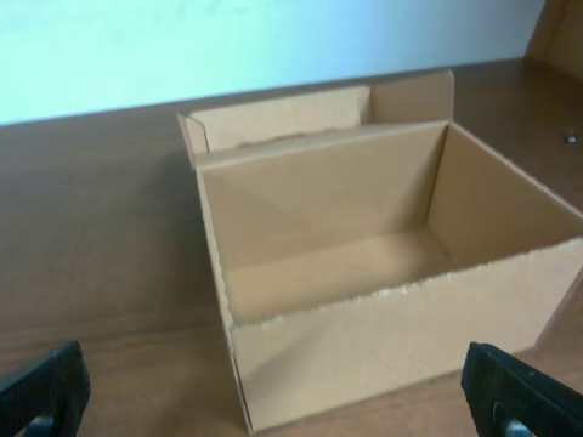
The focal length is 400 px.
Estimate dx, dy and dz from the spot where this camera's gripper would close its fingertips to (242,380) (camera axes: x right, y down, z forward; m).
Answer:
(-0.020, 0.043, 0.092)

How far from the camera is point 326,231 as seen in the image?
1.076ft

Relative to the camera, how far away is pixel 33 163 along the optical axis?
0.467 meters

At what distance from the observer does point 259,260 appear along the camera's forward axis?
1.072 feet

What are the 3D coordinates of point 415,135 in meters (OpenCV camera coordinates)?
(0.091, -0.061, 0.291)

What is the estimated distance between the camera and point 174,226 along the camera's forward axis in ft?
1.216

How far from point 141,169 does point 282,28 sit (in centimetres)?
29.0

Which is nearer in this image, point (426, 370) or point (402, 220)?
point (426, 370)

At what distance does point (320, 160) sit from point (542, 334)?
185 millimetres

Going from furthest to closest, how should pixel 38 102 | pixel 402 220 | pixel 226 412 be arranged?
pixel 38 102
pixel 402 220
pixel 226 412

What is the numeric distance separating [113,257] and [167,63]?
1.089 feet

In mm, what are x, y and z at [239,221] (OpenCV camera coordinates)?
(-39, 2, 296)

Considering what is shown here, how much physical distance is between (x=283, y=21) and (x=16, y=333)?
1.615 feet

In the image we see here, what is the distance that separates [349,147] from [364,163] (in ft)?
0.068

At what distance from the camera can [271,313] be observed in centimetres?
29.2

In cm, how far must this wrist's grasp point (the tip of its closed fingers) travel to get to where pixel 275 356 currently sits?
9.0

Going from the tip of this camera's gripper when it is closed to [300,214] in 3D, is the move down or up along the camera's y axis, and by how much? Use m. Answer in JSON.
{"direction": "up", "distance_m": 0.038}

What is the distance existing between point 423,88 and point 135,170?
315mm

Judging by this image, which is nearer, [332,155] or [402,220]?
[332,155]

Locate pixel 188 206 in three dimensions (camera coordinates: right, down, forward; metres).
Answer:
(-0.103, -0.012, 0.393)

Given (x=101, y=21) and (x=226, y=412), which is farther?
(x=101, y=21)

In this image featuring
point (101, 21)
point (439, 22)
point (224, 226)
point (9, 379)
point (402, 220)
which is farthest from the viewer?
point (439, 22)

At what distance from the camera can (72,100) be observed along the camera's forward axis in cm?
55.3

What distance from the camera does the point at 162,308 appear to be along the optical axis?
11.74 inches

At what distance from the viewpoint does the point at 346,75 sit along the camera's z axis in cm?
62.7

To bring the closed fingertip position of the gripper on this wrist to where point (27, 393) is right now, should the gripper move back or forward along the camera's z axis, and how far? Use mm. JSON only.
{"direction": "back", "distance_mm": 24}

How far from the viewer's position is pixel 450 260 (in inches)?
12.88
